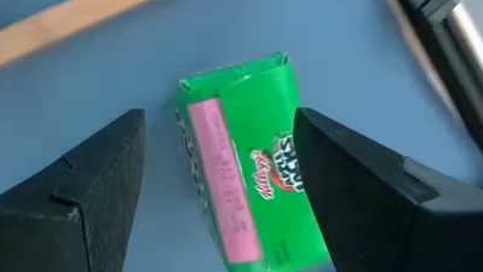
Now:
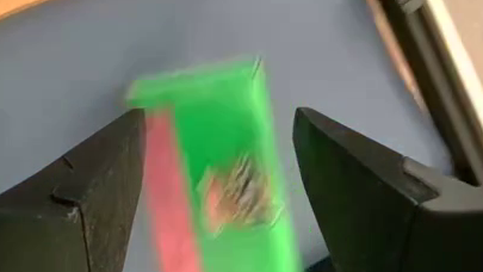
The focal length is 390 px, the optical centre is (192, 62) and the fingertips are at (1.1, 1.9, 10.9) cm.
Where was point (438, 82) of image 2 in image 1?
[468, 89]
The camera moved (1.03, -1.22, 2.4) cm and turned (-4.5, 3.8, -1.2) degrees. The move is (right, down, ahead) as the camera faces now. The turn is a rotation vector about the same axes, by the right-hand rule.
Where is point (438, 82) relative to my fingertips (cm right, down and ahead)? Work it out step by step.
In image 1: (468, 89)
Lens distortion: small
Corrected for the turn = (468, 89) rotated by (4.5, -3.8, 1.2) degrees = (430, 63)
Shift in y = 63 - 82 = -19 px
Pixels from centre = 63 - 62 = 1 px
Depth = (focal length * move down - pixels from centre * move ahead) / shift = (390 * (-1.22) - 1 * 2.4) / (-19) = (-475.8 - 2.4) / (-19) = -478.2 / (-19) = 25.2 cm
Right of the camera ~ 16.1 cm
Down from the camera ~ 1.4 cm
From the fingertips = (right, down, depth) - fingertips = (16.1, 1.4, 25.2) - (1.1, 1.9, 10.9) = (15.0, -0.5, 14.3) cm
Is that point where the fingertips would close? no
